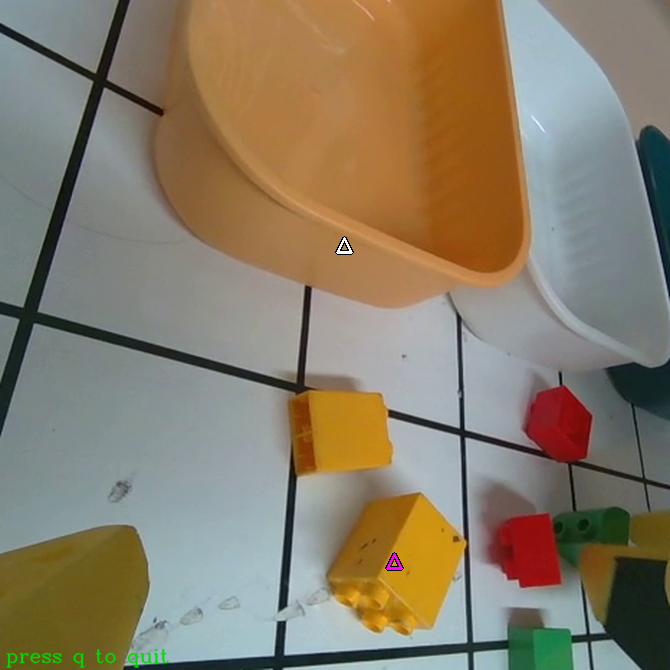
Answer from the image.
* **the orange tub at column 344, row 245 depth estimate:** 20.0 cm
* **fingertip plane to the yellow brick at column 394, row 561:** 7.9 cm
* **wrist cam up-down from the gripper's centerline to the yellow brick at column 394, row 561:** 8.7 cm down
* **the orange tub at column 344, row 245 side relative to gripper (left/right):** Left
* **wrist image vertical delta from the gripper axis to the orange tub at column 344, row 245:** 1.6 cm up
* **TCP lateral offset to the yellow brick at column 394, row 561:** 0.3 cm left
